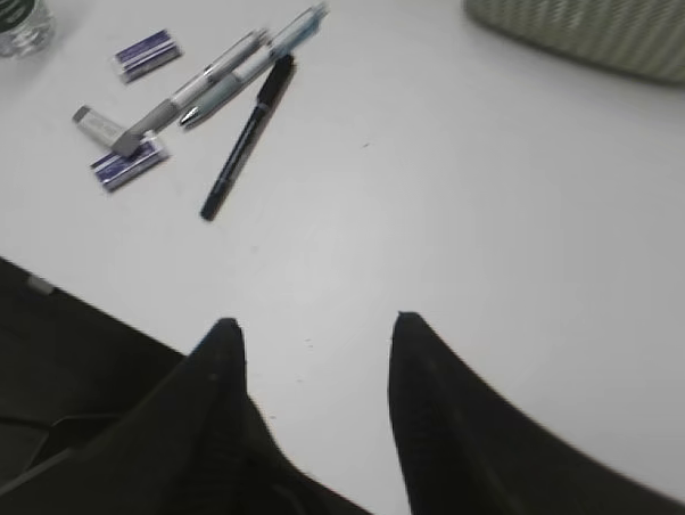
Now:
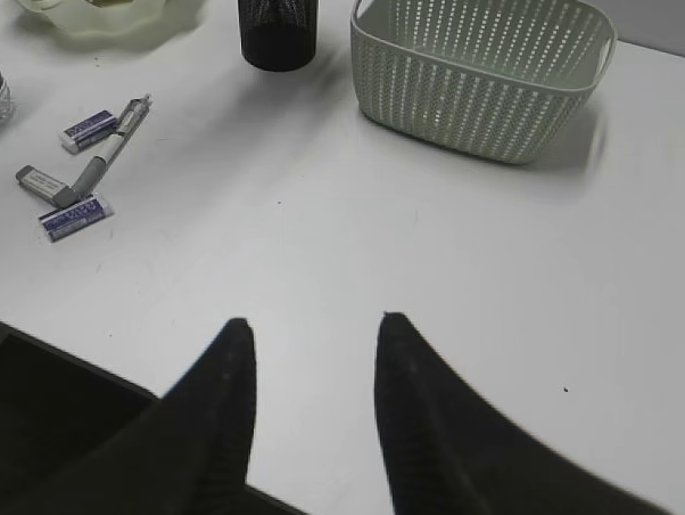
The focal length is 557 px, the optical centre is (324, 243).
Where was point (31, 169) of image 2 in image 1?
[87, 110]
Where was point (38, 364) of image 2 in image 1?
hidden
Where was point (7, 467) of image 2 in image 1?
[119, 336]
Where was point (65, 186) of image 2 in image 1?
[125, 131]
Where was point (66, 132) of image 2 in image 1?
[117, 57]
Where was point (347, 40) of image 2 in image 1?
out of view
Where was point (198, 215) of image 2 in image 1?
[275, 163]
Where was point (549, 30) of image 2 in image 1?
out of view
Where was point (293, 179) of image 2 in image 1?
[387, 109]
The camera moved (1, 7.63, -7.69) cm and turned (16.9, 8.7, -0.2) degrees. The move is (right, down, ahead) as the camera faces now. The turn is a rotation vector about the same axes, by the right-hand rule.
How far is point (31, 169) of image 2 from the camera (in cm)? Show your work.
In image 1: (87, 110)
Lens distortion: small
With the camera's turn undone = (87, 110) rotated by (-16.9, -8.7, 0.2) degrees = (-12, 272)
Parallax in y = 272 - 169 = 103 px
Pixels from centre = 272 - 243 = 29 px
Depth = (focal length * move down - pixels from centre * move ahead) / parallax = (557 * 7.63 - 29 * (-7.69)) / 103 = (4249.91 - (-223.01)) / 103 = 4472.92 / 103 = 43.4 cm
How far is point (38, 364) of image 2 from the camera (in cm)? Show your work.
In image 1: hidden, so can't triangulate
Depth ~ 108.5 cm
